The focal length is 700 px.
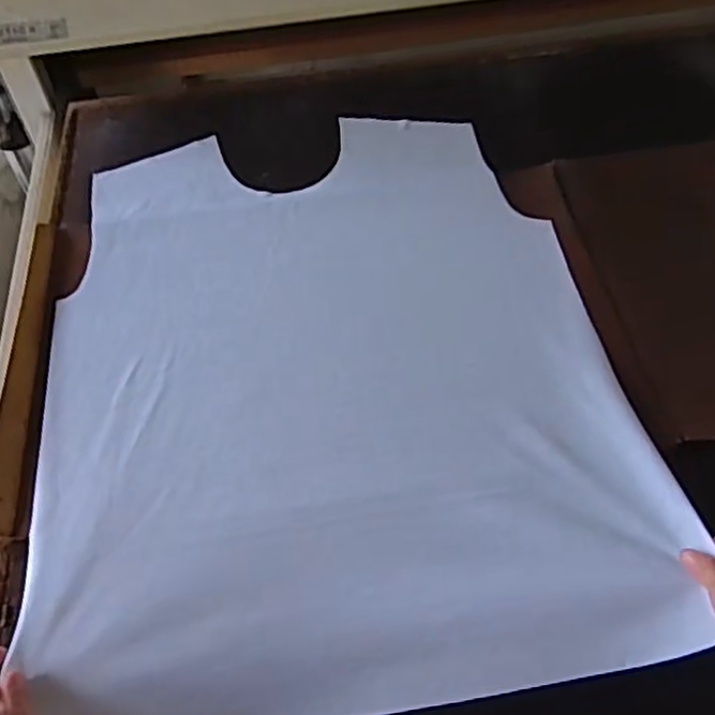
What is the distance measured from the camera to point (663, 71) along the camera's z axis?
994 millimetres

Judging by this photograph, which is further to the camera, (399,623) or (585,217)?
(585,217)

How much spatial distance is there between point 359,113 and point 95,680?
0.787 metres

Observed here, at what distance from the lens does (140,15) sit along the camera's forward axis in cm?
99.2

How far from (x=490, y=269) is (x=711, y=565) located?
39.7 centimetres

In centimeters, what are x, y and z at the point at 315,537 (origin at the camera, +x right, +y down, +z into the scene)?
(-3.5, 15.8, 58.3)

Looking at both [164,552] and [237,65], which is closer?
[164,552]

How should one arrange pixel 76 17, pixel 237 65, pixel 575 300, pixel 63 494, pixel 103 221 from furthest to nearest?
1. pixel 237 65
2. pixel 76 17
3. pixel 103 221
4. pixel 575 300
5. pixel 63 494

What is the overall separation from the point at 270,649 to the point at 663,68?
89.6 cm

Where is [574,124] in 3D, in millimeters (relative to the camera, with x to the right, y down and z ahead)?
(290, -300, 998)

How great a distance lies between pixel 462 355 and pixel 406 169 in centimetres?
31.8

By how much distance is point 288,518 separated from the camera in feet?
1.949

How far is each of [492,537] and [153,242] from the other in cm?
51.7

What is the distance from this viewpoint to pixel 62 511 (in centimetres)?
60.3

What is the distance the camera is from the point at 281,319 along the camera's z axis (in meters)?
0.758

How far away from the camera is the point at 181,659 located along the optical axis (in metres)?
0.513

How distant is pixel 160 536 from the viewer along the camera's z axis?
1.911ft

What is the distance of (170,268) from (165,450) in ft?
0.803

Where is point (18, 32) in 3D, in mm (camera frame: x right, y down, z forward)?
(-440, -410, 969)

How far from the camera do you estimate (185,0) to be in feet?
3.260

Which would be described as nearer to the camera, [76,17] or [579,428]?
[579,428]

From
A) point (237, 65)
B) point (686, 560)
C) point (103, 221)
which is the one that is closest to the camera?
point (686, 560)

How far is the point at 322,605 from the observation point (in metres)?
0.550
